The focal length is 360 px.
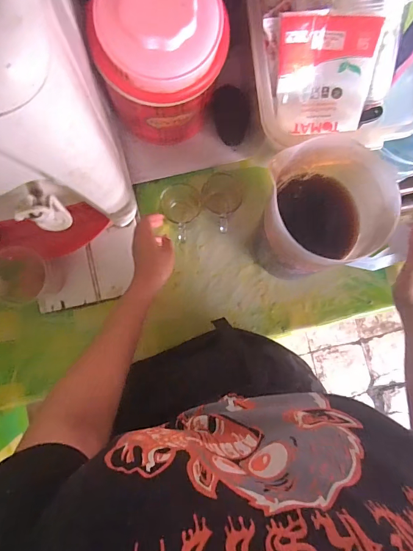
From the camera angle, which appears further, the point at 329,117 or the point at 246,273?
the point at 246,273

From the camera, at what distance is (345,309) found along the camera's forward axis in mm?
668

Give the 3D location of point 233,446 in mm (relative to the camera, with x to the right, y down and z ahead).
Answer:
(21, 129, 271)

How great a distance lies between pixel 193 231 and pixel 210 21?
335mm

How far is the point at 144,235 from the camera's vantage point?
0.536m

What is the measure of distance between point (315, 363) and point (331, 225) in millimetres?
919

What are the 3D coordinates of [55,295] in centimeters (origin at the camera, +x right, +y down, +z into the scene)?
(-27.6, 3.6, 65.5)

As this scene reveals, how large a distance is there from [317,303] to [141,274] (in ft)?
1.130

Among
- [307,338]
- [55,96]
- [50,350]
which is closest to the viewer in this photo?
[55,96]

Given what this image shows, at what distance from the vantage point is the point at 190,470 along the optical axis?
0.217 m

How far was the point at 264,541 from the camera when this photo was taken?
0.560 ft

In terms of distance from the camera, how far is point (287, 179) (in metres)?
0.534

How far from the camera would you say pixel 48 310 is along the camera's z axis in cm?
65.4

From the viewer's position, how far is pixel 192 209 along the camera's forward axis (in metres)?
0.680

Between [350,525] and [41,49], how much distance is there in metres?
0.316

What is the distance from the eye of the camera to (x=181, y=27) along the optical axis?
425mm

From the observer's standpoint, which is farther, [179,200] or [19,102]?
[179,200]

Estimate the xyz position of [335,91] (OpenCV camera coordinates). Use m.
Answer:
(0.186, -0.264, 0.518)

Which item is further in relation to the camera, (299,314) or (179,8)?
(299,314)

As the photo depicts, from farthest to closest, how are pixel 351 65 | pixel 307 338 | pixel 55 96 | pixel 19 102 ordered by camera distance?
pixel 307 338
pixel 351 65
pixel 55 96
pixel 19 102

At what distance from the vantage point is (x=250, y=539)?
0.565 ft

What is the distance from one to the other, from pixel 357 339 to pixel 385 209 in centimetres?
103.9
